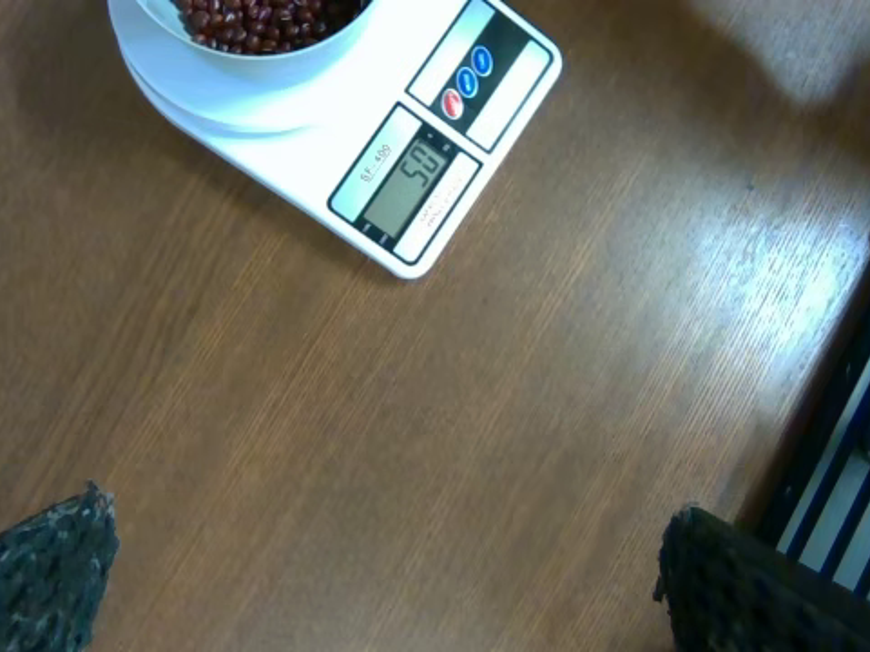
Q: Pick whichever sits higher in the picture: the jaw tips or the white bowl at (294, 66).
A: the white bowl at (294, 66)
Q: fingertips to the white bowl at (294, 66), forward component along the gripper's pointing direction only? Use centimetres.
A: 20.5
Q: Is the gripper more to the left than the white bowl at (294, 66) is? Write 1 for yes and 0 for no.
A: 0
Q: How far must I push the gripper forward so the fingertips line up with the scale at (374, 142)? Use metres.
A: 0.244
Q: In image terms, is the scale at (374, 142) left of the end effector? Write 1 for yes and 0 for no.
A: 1
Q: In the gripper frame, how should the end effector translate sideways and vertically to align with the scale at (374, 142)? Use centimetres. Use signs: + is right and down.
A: -1.2, -2.4
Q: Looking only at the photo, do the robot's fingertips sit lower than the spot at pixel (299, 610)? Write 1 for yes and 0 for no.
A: 0
